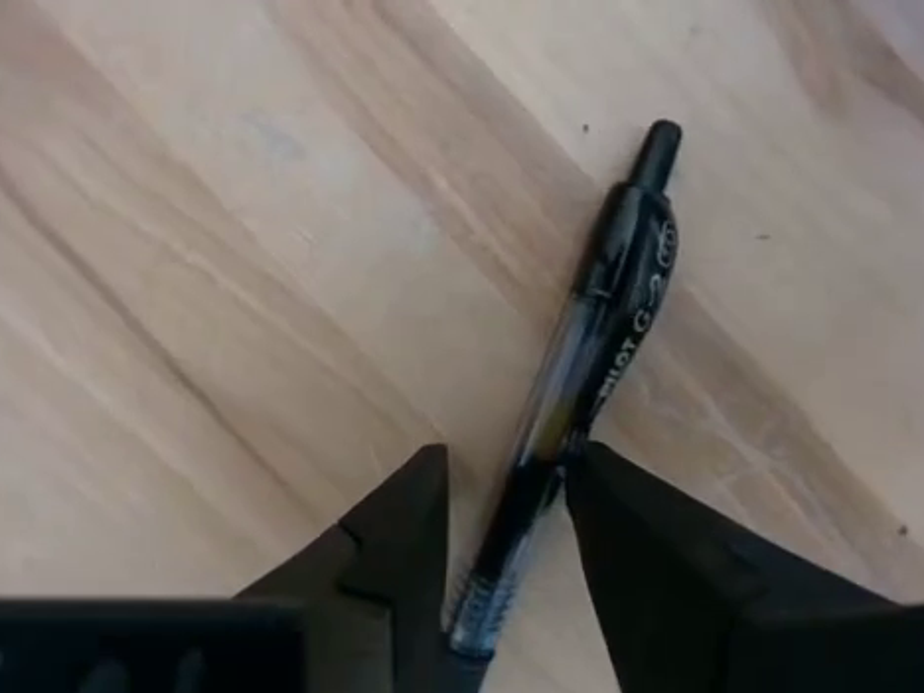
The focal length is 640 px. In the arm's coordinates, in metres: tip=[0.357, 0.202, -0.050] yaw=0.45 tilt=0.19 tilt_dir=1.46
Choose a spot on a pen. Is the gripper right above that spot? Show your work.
Pen: at (593, 376)
Going straight down, the gripper lands at: (511, 467)
Offset right in the picture: about 0.012 m
Offset up in the picture: about 0.018 m
Picture right, in the arm's axes = (cos(yaw), sin(yaw)) = (cos(0.45), sin(0.45)) = (0.900, 0.435)
Picture up, in the arm's axes = (-sin(yaw), cos(yaw)) = (-0.435, 0.900)
Move = offset right * picture right + offset up * picture up = 0.012 * (0.900, 0.435) + 0.018 * (-0.435, 0.900) = (0.003, 0.021) m
New position = tip + move = (0.357, 0.202) + (0.003, 0.021) = (0.360, 0.223) m
Distance to move = sqrt(0.003^2 + 0.021^2) = 0.021 m
Lined up (within 0.02 m)? 0.021 >= 0.02, so no
